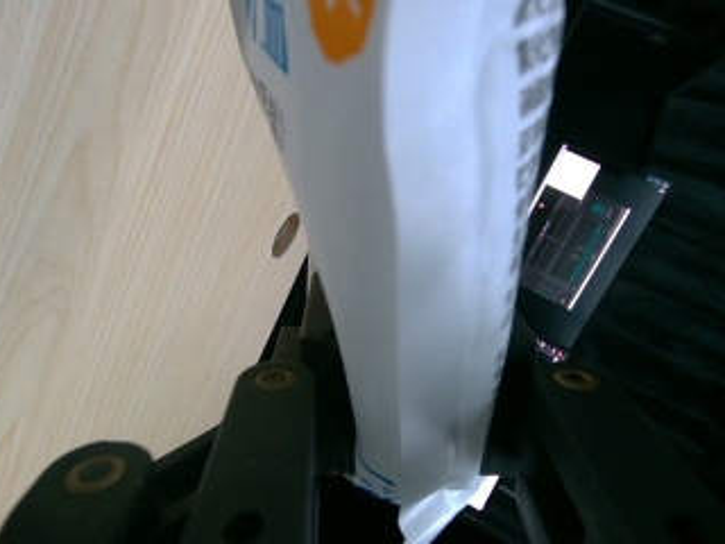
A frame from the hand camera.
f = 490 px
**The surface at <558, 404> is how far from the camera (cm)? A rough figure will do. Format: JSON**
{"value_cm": 7}

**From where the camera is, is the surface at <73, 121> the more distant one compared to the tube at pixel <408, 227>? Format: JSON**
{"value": true}

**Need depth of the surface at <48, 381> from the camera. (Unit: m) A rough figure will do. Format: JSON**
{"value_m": 0.26}

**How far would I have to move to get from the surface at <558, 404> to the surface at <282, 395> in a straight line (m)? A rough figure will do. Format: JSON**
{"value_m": 0.04}

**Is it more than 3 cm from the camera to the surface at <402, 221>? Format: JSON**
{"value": true}

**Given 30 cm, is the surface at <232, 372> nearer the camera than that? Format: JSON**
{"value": false}

